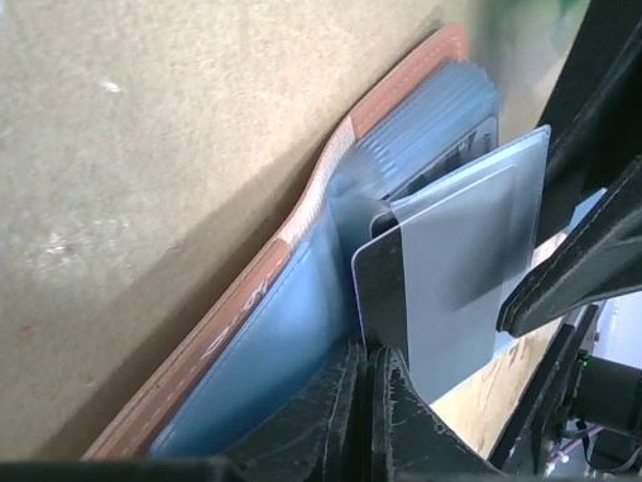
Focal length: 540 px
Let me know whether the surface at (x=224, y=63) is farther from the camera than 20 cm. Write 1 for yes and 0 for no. 0
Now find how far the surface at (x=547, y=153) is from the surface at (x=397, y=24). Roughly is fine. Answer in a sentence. The surface at (x=547, y=153) lies at a distance from the surface at (x=397, y=24) of about 6 cm.
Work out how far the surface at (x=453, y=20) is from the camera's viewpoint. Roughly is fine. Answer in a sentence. The range from the camera to the surface at (x=453, y=20) is 18 cm.
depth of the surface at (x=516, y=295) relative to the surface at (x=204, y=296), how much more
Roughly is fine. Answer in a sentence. The additional distance from the camera to the surface at (x=516, y=295), beyond the surface at (x=204, y=296), is 3 cm.
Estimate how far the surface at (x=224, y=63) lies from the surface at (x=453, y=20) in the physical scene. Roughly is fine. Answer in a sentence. Between the surface at (x=453, y=20) and the surface at (x=224, y=63), the distance is 10 cm.
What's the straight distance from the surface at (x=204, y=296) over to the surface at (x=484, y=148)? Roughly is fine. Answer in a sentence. The surface at (x=484, y=148) lies at a distance from the surface at (x=204, y=296) of about 10 cm.
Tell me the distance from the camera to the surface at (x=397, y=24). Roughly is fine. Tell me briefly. The scene depth at the surface at (x=397, y=24) is 15 cm.
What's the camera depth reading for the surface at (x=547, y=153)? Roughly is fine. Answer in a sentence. The camera sees the surface at (x=547, y=153) at a depth of 15 cm.
